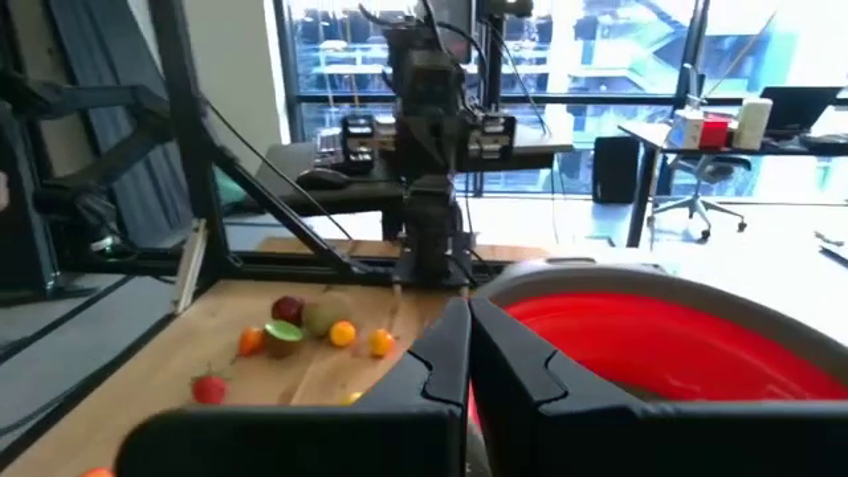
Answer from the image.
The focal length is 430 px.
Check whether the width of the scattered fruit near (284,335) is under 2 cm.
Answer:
No.
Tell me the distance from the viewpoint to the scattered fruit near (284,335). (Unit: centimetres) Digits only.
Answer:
52.2
